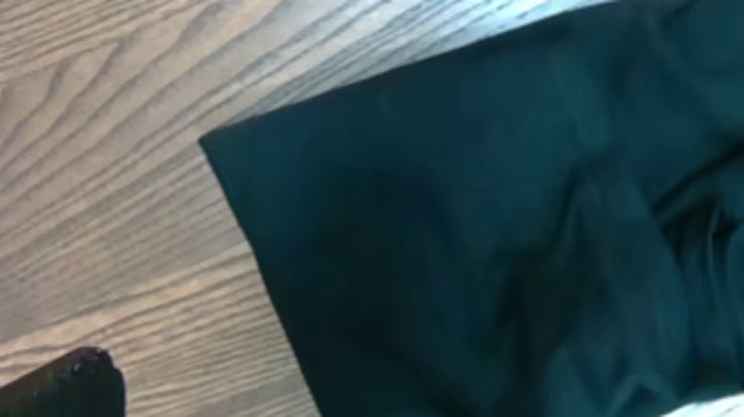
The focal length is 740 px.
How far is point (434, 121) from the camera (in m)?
0.368
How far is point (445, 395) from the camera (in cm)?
37.4
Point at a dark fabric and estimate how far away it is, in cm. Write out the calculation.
Pixel: (624, 207)
Endpoints: (608, 4), (742, 390)
Size in the image = sqrt((742 - 608)^2 + (390 - 4)^2) = 409 px
True size ≈ 20.6 cm
Depth = focal length * true size / size in the image = 740 * 20.6 / 409 = 37.3 cm
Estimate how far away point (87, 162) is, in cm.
37.6
